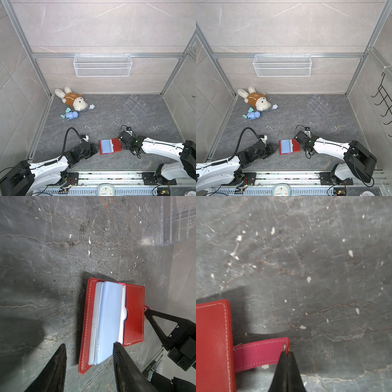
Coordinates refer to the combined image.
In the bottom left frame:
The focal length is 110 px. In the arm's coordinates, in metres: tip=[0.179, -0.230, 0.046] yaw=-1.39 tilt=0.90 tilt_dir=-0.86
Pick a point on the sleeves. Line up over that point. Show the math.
Sleeves: pixel (108, 321)
Going straight down, the gripper lands at: (65, 337)
Error right in the image ~ 0.046 m
Error up in the image ~ 0.011 m
Image right, in the arm's axes = (cos(yaw), sin(yaw)) = (cos(-1.39), sin(-1.39)) = (0.180, -0.984)
Image up, in the arm's axes = (-sin(yaw), cos(yaw)) = (0.984, 0.180)
Move = error right * image right + error up * image up = 0.046 * (0.180, -0.984) + 0.011 * (0.984, 0.180) = (0.019, -0.043) m
Goal = tip + move = (0.179, -0.230) + (0.019, -0.043) = (0.198, -0.273) m
Length of the move = sqrt(0.019**2 + (-0.043)**2) = 0.047 m
Lined up before the move (within 0.02 m)? 0.047 >= 0.02, so no
